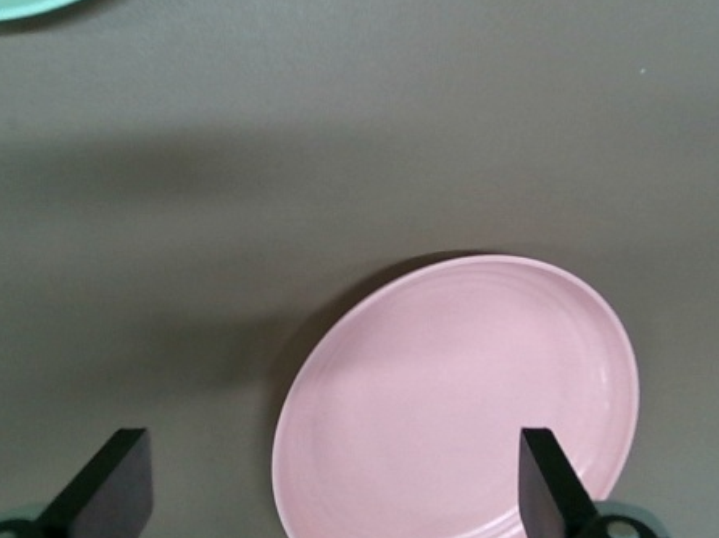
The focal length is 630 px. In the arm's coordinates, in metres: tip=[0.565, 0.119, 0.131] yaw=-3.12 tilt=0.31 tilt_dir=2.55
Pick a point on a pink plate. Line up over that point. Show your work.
Pink plate: at (455, 417)
Spot straight below the gripper: (278, 267)
Error right in the picture ≈ 0.089 m
Error up in the picture ≈ -0.096 m
Picture right, in the arm's axes = (cos(yaw), sin(yaw)) = (cos(-3.12), sin(-3.12)) = (-1.000, -0.022)
Picture up, in the arm's axes = (-sin(yaw), cos(yaw)) = (0.022, -1.000)
Move = error right × picture right + error up × picture up = 0.089 × (-1.000, -0.022) + (-0.096) × (0.022, -1.000) = (-0.091, 0.094) m
New position = tip + move = (0.565, 0.119) + (-0.091, 0.094) = (0.474, 0.213) m
Distance to move = √((-0.091)² + 0.094²) = 0.131 m
Lined up before moving (within 0.02 m)? 0.131 ≥ 0.02, so no
